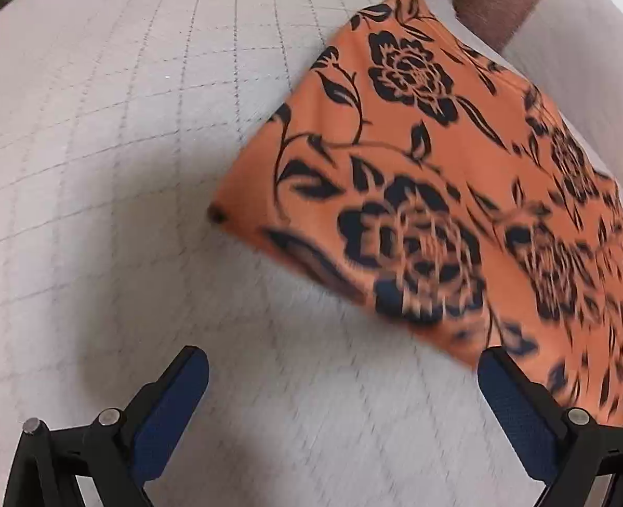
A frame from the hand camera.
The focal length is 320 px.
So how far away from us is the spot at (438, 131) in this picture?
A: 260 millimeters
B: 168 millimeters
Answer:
B
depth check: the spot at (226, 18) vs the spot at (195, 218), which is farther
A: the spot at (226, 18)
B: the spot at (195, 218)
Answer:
A
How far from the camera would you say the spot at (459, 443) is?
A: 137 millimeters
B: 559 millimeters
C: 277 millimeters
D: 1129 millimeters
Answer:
A
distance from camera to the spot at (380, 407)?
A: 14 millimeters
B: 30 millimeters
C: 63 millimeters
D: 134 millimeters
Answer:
D
